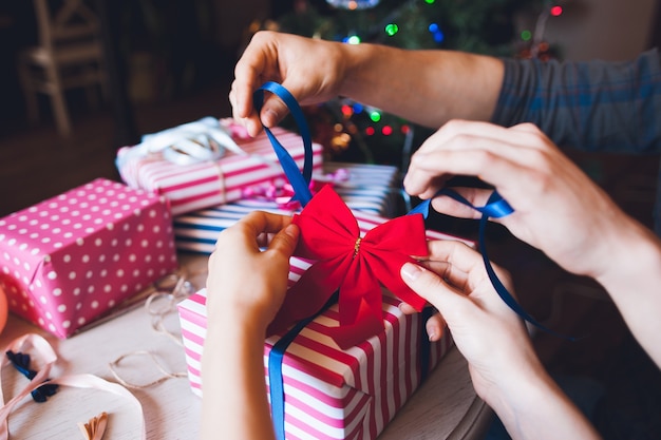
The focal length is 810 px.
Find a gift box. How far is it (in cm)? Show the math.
Location: (342, 179)
Opposite edges: (175, 232), (397, 179)
Size in the image = √((397 − 175)² + (232 − 179)²) = 228 px
Actual size ≈ 27.2 cm
Distance = focal length × actual size / size in the image = 810 × 27.2 / 228 = 96.6 cm
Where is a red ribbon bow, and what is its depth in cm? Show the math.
Location: (351, 267)
Opposite edges: (275, 332), (414, 214)
Size in the image = √((414 − 275)² + (332 − 214)²) = 182 px
Actual size ≈ 16.2 cm
Distance = focal length × actual size / size in the image = 810 × 16.2 / 182 = 72.1 cm
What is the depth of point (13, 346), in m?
0.78
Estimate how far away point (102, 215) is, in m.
0.83
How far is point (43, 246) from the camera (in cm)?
77.7
